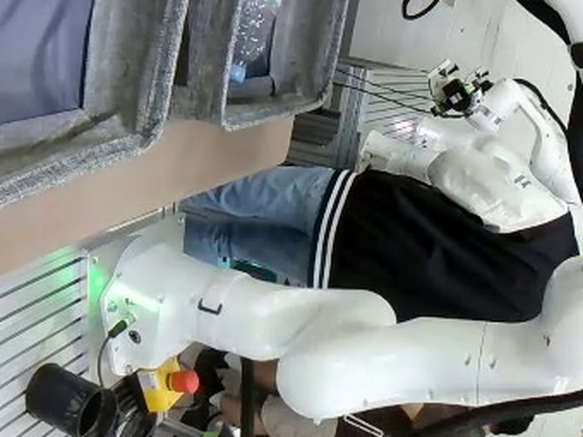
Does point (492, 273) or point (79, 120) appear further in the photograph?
point (492, 273)

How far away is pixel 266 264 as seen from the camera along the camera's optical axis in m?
1.719

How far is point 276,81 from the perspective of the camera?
33.56 inches

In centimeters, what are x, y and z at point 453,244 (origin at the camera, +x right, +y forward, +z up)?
(37.5, 141.3, -5.7)

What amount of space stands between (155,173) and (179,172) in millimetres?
47

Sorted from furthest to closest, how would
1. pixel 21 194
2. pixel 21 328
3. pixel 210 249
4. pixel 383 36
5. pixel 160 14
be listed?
pixel 383 36 > pixel 210 249 > pixel 21 328 > pixel 160 14 > pixel 21 194

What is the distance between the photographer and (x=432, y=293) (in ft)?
4.648

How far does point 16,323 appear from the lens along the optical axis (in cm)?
70.9

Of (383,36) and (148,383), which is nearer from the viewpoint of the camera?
(148,383)

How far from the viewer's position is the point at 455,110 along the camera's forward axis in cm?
178.8

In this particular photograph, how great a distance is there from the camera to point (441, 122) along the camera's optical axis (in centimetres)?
189.7

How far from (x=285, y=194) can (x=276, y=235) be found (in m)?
0.151

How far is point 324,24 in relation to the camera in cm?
82.4

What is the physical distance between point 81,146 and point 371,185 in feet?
3.551

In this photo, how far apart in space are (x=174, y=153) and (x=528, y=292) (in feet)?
3.295

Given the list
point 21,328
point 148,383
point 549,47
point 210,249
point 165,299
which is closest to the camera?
point 21,328

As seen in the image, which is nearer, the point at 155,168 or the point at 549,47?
the point at 155,168

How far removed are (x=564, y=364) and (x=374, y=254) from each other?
2.818 ft

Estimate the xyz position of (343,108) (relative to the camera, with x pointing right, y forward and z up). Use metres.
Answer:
(0.153, 1.864, 0.333)

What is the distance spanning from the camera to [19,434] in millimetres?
751

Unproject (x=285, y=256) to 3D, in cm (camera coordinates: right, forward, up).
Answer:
(-1.7, 165.6, -10.0)

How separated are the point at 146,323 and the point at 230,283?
134 mm

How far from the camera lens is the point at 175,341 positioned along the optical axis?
34.57 inches
